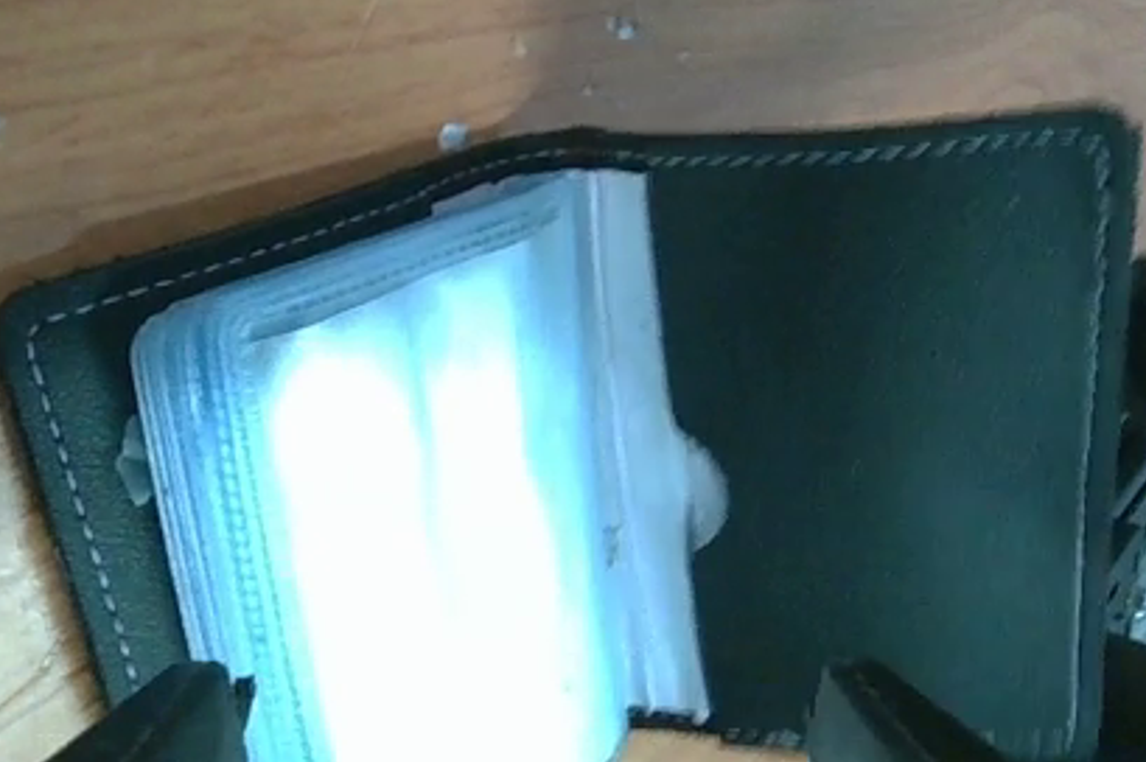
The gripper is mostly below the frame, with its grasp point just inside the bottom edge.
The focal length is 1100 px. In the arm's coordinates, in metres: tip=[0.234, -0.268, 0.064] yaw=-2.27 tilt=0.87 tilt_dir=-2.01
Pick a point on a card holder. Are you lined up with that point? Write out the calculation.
Card holder: pixel (892, 303)
Where the gripper would land if it went straight down: (247, 589)
Gap right in the picture ≈ 0.075 m
Gap up in the picture ≈ 0.025 m
Picture right, in the arm's axes = (cos(yaw), sin(yaw)) = (cos(-2.27), sin(-2.27)) = (-0.644, -0.765)
Picture up, in the arm's axes = (-sin(yaw), cos(yaw)) = (0.765, -0.644)
Move = gap right × picture right + gap up × picture up = 0.075 × (-0.644, -0.765) + 0.025 × (0.765, -0.644) = (-0.029, -0.073) m
New position = tip + move = (0.234, -0.268) + (-0.029, -0.073) = (0.205, -0.341) m
Distance to move = √((-0.029)² + (-0.073)²) = 0.079 m
Lined up (within 0.02 m)? 0.079 ≥ 0.02, so no
